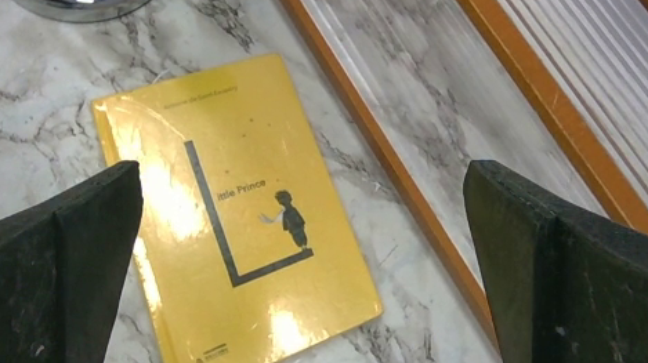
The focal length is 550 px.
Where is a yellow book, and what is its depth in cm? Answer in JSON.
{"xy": [253, 272], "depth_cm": 37.1}
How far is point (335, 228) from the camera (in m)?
0.396
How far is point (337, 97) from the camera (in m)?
0.453
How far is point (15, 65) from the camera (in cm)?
40.6
